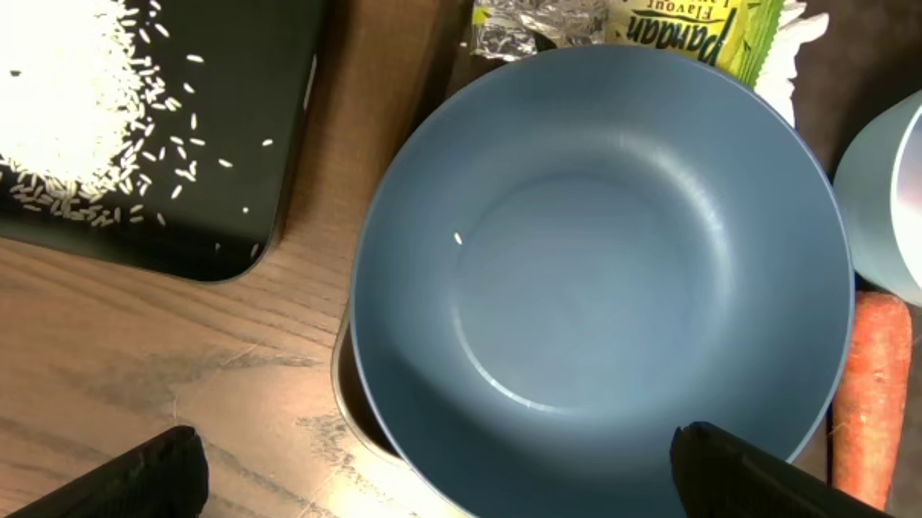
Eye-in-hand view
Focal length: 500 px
Would the fingers be to the right of the carrot in this picture? Reply YES or NO. -> NO
On the image's horizontal axis, does the carrot fall left or right of the large dark blue round dish seen at (604, 289)? -> right
Would the fingertips stop short of the large dark blue round dish seen at (604, 289) with the gripper advancing 0.07 meters? Reply YES or NO. -> YES
Relative to the photo, should the carrot be pushed down or up so it arrives at the large dark blue round dish seen at (604, 289)? -> up
